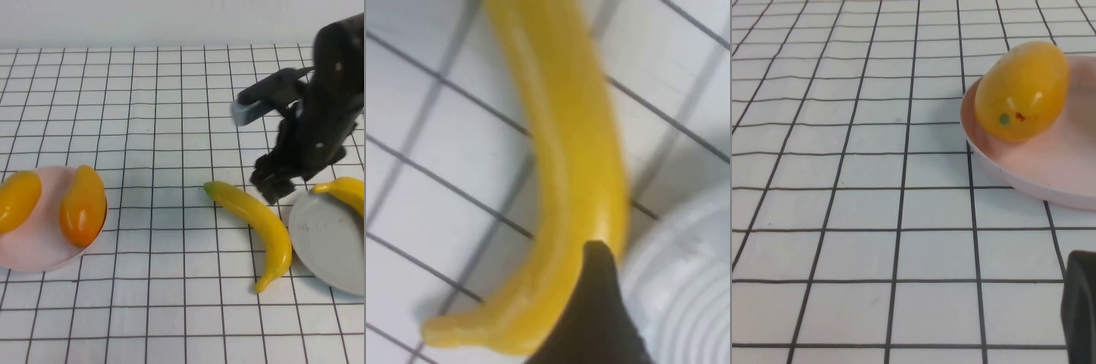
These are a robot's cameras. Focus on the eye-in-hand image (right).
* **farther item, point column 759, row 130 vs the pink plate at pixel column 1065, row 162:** point column 759, row 130
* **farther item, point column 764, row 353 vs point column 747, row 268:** point column 747, row 268
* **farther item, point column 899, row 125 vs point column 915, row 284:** point column 899, row 125
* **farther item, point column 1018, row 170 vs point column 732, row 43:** point column 732, row 43
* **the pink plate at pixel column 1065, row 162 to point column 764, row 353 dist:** 22.9 centimetres
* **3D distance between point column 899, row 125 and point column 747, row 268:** 16.6 centimetres
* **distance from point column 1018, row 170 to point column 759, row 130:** 21.3 centimetres
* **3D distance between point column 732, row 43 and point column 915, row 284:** 38.7 centimetres
